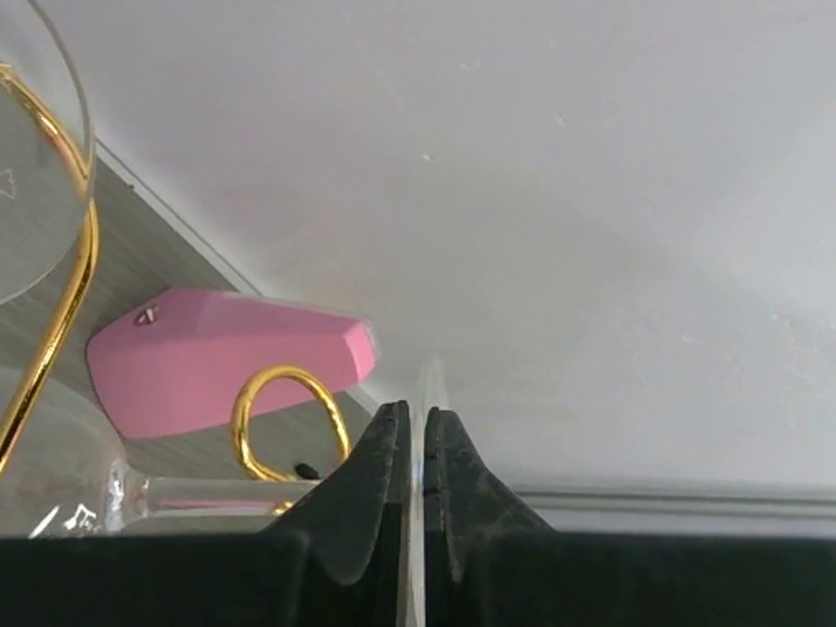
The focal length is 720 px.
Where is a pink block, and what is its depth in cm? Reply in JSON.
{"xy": [174, 358], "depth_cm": 49.5}
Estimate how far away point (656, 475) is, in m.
0.97
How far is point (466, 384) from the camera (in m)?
0.82
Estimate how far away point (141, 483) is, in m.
0.55
